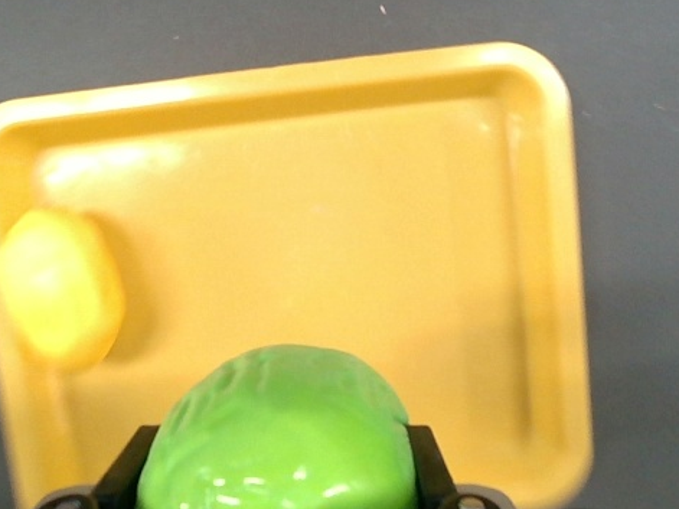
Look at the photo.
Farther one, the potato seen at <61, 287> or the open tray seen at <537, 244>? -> open tray
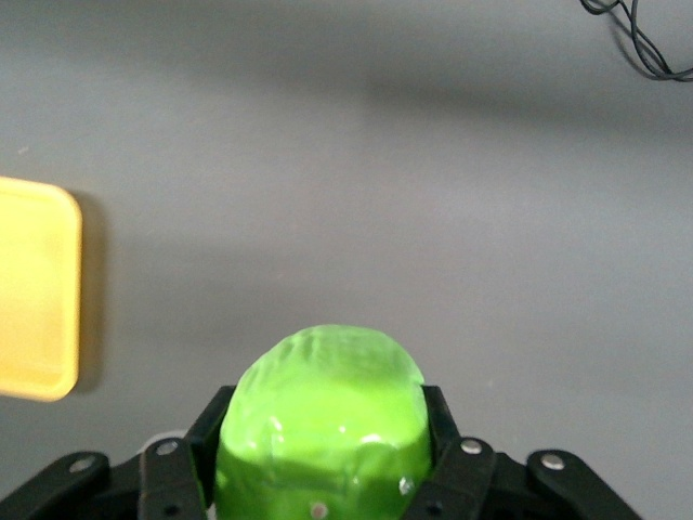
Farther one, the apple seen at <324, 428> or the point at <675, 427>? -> point at <675, 427>
